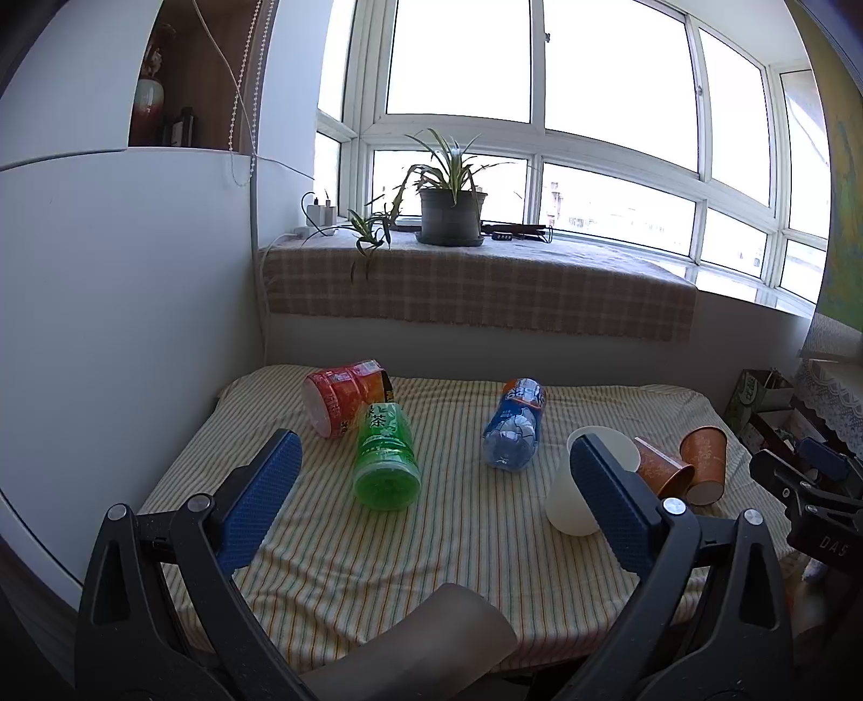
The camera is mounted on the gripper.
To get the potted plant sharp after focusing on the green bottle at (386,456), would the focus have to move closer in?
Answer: no
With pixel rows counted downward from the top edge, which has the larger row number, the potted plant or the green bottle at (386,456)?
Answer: the green bottle
